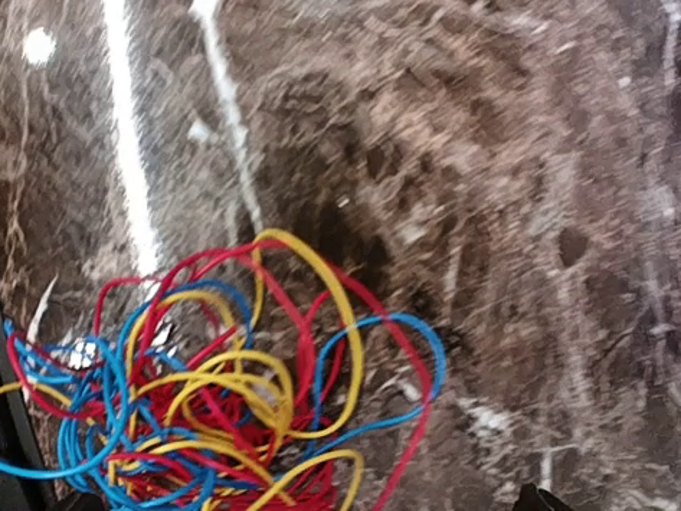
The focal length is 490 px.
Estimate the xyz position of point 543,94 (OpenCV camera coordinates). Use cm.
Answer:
(8.3, -6.6, 18.4)

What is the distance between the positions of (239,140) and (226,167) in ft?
0.037

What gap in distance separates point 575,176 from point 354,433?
0.136 metres

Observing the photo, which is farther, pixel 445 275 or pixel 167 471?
pixel 445 275

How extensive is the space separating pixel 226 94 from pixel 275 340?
0.095 metres

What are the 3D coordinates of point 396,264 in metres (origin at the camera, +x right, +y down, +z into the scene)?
(0.021, 0.003, 0.184)

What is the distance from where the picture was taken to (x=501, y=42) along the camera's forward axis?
182 mm

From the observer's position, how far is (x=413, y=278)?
0.185 meters

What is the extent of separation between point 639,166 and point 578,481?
0.144m

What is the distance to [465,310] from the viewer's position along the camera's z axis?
0.187 metres

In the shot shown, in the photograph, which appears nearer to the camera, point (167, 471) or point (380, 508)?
point (167, 471)

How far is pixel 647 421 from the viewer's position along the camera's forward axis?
0.638 feet

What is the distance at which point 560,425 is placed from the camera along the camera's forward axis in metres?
0.192

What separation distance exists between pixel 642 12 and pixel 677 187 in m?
0.084

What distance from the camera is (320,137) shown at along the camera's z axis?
7.10 inches

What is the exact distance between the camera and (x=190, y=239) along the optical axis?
18.0 centimetres

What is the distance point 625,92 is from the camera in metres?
0.186

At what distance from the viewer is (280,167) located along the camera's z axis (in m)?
0.180

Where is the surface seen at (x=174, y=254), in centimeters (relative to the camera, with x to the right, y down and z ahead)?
(-6.2, -0.1, 18.0)

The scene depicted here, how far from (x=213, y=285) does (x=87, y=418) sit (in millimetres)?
74
